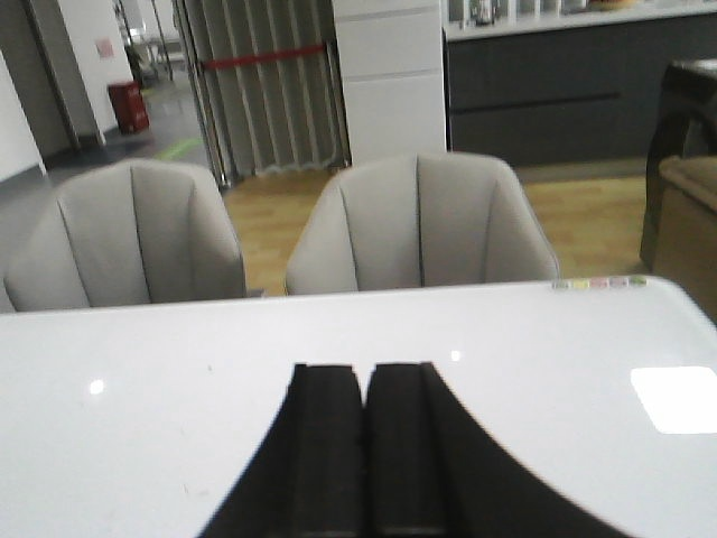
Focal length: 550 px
Q1. How far is the spot at pixel column 667, row 516 from me, looking through this camera?
A1. around 19.6 in

Q2. what is distance of the spot at pixel column 504, row 168 to the camera
A2. around 40.0 in

Q3. quick q: the spot at pixel column 42, row 230 under 20 in from the cam? (Y/N)
A3. N

Q4. The spot at pixel column 140, row 363 — depth?
A4. around 31.7 in

Q5. is the spot at pixel column 139, row 421 nearer to camera compared to the spot at pixel column 413, row 372
(Y/N)
A5. N

Q6. Compute the depth of the spot at pixel column 84, row 402 in camera coordinates.
A6. around 29.0 in

Q7. Distance from the spot at pixel column 504, row 168 to the spot at pixel column 42, row 230?
A7. around 37.5 in

